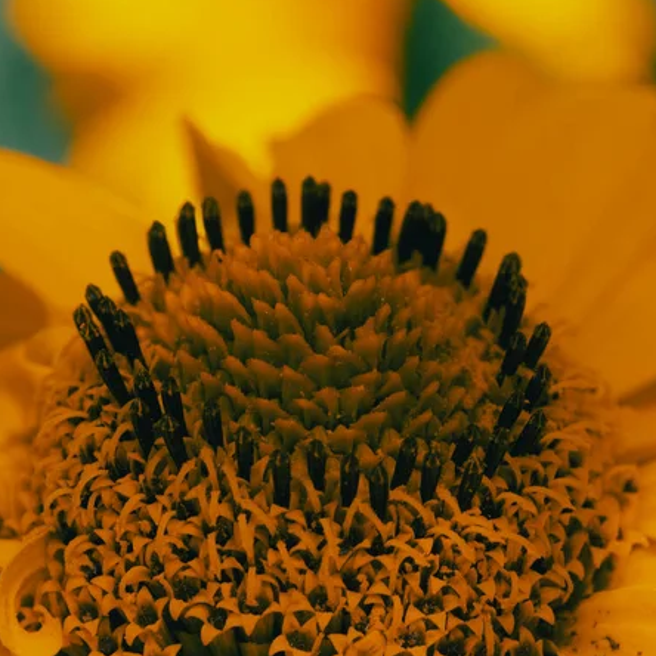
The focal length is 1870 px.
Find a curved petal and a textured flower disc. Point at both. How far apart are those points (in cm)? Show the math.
Curved petal: pixel (531, 158), depth ≈ 6.6 cm
Textured flower disc: pixel (322, 476), depth ≈ 5.3 cm
Offset in the image plane ≈ 1.3 cm
Depth offset = 6.6 - 5.3 = 1.3 cm
Distance = √(offset in the image plane² + depth offset²) = √(1.3² + 1.3²) = 1.8 cm
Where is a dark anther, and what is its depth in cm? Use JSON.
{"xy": [503, 282], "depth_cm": 6.0}
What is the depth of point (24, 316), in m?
0.065
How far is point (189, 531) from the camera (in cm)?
5.3
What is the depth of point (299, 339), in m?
0.055
